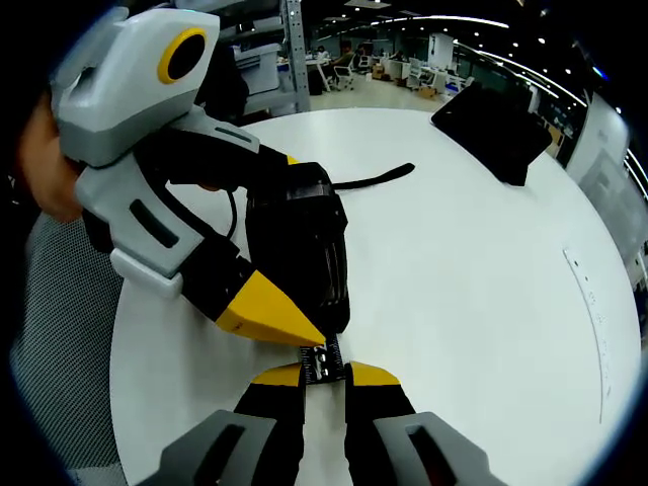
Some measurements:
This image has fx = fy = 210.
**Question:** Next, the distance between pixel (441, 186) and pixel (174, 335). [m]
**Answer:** 0.319

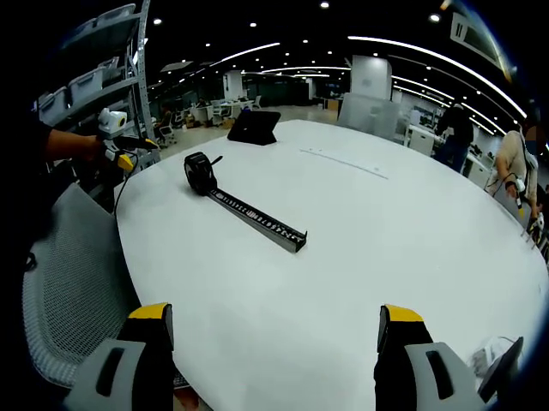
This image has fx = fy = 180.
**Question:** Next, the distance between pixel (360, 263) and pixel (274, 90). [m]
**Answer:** 6.891

